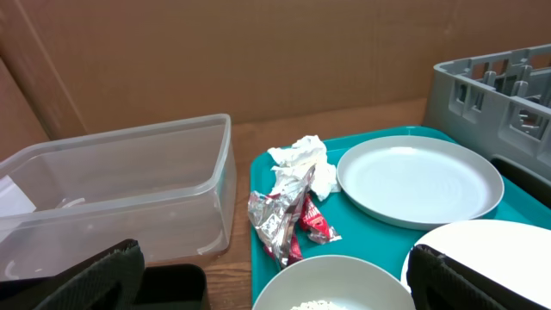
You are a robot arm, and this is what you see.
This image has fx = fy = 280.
Could you work out the full three-part move from my fingertips to the bowl at (337, 279)?
A. right: 5.1 cm; down: 11.9 cm; forward: 9.0 cm B. left: 5.1 cm; up: 11.9 cm; forward: 9.0 cm C. right: 5.1 cm; up: 11.9 cm; forward: 9.0 cm D. left: 5.1 cm; down: 11.9 cm; forward: 9.0 cm
A. right: 5.1 cm; down: 11.9 cm; forward: 9.0 cm
Please estimate how far the foil wrapper at (274, 209) lies ahead of the gripper tips along its pointing axis.
A. 16.7 cm B. 11.9 cm
A. 16.7 cm
gripper axis vs the foil wrapper at (274, 209): inside 4.3 cm?
A. No B. Yes
A. No
